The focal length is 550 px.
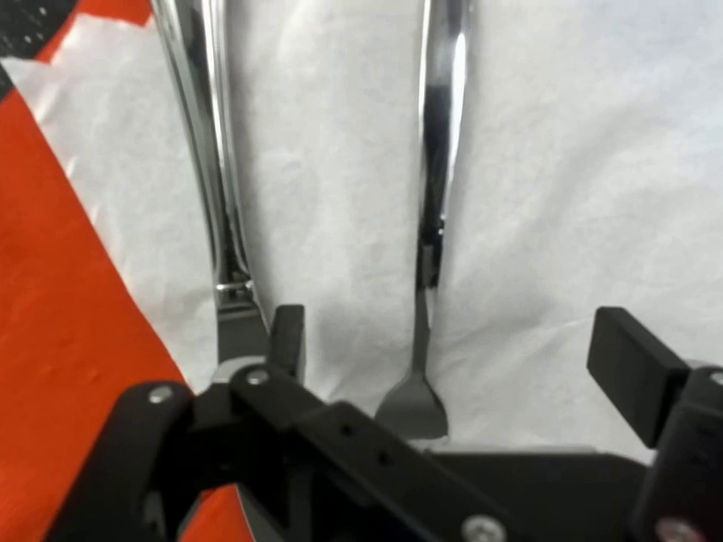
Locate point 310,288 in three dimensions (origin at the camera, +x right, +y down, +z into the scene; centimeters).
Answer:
(-1.5, 0.5, 16.5)

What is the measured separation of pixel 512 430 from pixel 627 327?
0.200 ft

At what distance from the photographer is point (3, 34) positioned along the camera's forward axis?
14.0cm

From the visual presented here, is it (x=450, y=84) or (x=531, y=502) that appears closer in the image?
(x=531, y=502)

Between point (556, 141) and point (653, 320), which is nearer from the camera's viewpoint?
point (556, 141)

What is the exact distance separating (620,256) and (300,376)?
0.10 metres

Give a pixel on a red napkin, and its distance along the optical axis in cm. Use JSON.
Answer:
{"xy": [28, 300], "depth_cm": 16.2}

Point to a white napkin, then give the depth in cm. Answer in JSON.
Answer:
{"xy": [614, 189], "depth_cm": 16.2}

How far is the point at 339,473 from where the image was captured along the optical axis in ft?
0.28

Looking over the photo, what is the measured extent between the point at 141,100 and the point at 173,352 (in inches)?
2.94

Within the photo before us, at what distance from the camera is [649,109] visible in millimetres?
155

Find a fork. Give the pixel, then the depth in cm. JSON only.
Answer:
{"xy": [439, 165], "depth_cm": 15.6}

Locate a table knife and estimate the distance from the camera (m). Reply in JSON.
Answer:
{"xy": [212, 158], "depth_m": 0.149}

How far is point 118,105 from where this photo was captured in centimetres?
14.5

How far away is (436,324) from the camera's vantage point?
0.17m

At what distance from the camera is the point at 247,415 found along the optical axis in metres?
0.11

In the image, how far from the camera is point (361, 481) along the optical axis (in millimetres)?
81

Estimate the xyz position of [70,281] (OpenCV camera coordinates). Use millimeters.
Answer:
(-86, 3, 161)

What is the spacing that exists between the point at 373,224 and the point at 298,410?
7.3cm

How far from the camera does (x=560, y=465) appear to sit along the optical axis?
94mm

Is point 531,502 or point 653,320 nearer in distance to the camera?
point 531,502
